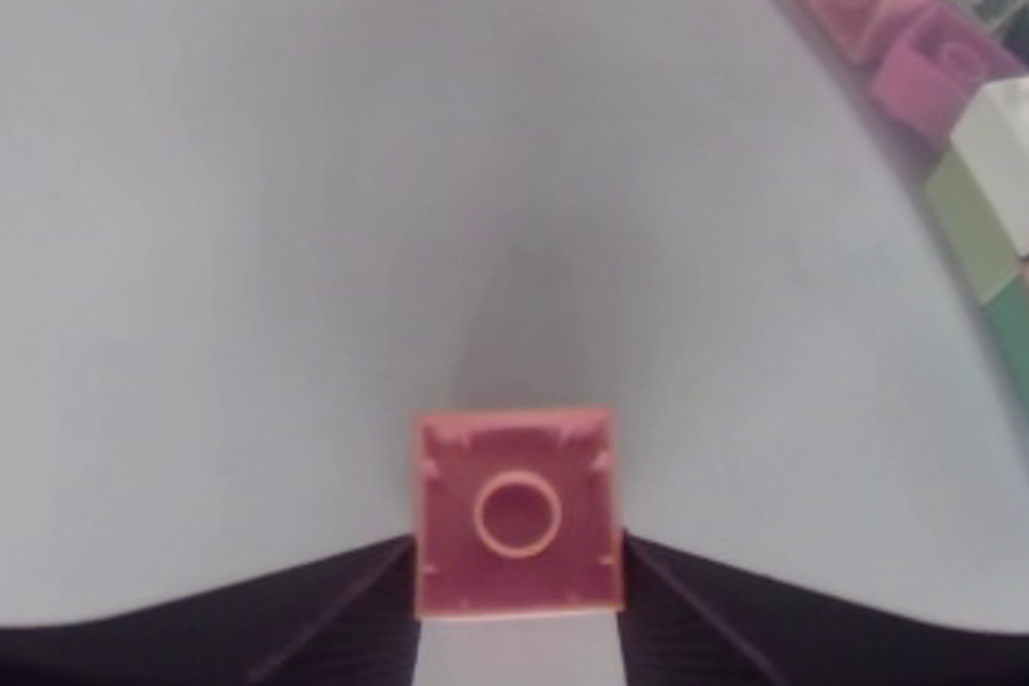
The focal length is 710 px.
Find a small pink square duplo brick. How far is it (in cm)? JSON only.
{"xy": [512, 466], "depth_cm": 10.4}
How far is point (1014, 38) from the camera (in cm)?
14.1
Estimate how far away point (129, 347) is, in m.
0.138
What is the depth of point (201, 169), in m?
0.154
